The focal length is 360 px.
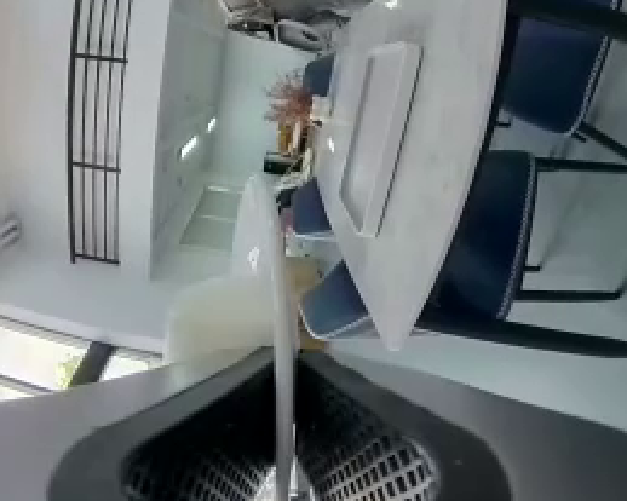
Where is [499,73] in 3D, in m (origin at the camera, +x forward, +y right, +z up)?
(0.391, 0.234, 0.207)

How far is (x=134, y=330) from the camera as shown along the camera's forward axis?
175.07 inches

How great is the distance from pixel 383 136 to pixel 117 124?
15.148 ft

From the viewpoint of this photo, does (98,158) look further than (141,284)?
No

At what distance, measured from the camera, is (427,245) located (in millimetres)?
517

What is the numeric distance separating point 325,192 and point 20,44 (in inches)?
193.84

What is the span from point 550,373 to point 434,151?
3.471 ft

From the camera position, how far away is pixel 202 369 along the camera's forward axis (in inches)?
3.91

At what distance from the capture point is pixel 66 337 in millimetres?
4300

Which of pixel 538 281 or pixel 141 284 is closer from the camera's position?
pixel 538 281

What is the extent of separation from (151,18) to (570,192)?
4.463m

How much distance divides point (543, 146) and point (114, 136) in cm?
477.8

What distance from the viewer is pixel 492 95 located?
0.391 meters

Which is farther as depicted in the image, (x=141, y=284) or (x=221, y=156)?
(x=221, y=156)

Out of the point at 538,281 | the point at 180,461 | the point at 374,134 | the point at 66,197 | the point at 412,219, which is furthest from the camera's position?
the point at 66,197

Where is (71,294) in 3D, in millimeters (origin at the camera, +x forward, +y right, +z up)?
(4533, -3285, -716)

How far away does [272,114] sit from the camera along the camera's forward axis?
1319 mm

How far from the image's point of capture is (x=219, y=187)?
702.0 cm

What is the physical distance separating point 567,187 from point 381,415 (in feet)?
4.179

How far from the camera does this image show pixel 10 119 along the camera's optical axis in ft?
12.737

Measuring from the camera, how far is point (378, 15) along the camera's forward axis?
83.6 centimetres

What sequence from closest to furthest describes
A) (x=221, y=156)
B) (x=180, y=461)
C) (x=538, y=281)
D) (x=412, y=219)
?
1. (x=180, y=461)
2. (x=412, y=219)
3. (x=538, y=281)
4. (x=221, y=156)

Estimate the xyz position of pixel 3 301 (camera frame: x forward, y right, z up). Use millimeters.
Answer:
(3992, -4014, -853)
